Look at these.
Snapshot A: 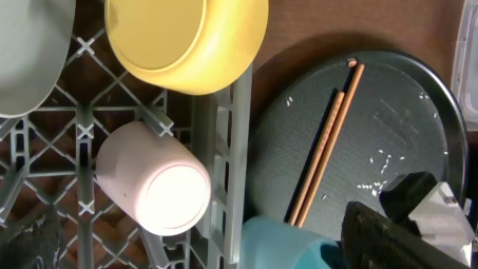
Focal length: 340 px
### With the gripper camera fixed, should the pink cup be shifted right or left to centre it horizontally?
right

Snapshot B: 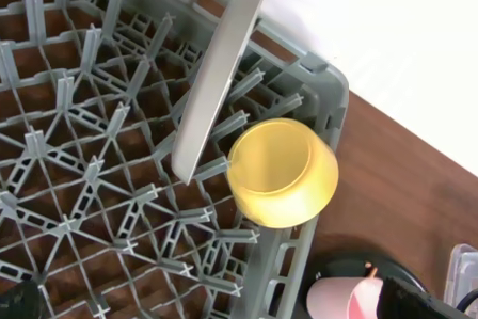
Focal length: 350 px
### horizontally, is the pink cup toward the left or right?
right

